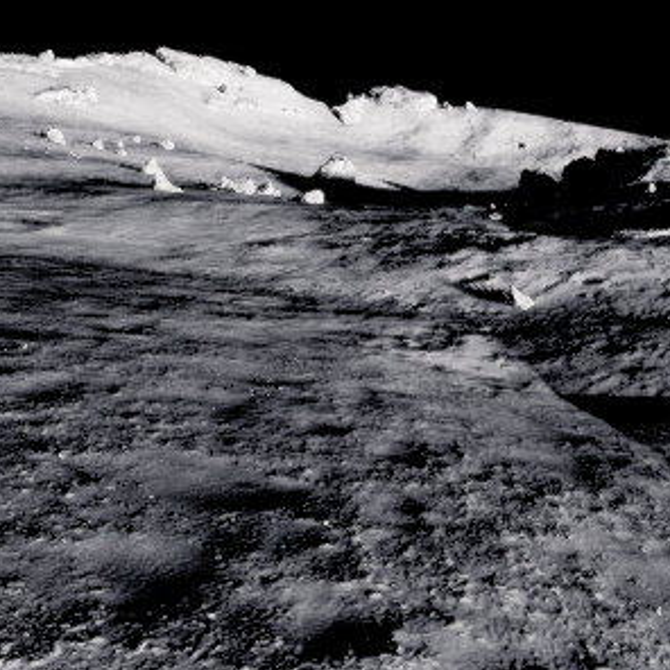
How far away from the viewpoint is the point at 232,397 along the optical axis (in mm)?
9227

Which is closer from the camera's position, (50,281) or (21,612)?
(21,612)

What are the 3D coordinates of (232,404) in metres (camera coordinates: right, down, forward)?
(-1.32, 0.83, 8.95)

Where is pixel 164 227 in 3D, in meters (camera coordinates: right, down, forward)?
(-6.72, -4.19, 27.17)

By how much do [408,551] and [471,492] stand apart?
5.98 ft

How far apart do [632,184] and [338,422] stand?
4780 centimetres

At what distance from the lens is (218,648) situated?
4.17 meters

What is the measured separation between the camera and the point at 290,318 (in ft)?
52.9

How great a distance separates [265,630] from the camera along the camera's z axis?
4438 millimetres

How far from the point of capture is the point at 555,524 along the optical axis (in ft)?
23.7

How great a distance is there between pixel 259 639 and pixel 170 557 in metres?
1.00

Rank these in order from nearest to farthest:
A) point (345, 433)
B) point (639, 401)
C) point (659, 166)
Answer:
point (345, 433)
point (639, 401)
point (659, 166)

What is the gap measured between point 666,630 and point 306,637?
2.78 m

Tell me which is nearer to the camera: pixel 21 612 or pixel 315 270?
pixel 21 612

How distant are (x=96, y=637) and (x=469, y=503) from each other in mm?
4097

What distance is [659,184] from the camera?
166ft

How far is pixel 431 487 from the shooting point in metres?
7.40

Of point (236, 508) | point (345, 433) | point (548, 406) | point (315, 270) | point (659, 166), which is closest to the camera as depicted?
point (236, 508)

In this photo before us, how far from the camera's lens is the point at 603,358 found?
57.1ft

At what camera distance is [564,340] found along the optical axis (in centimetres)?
1888

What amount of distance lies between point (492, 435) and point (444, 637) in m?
5.30

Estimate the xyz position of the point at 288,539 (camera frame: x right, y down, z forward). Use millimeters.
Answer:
(-393, 1544, 5662)

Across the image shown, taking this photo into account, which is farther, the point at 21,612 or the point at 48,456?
the point at 48,456
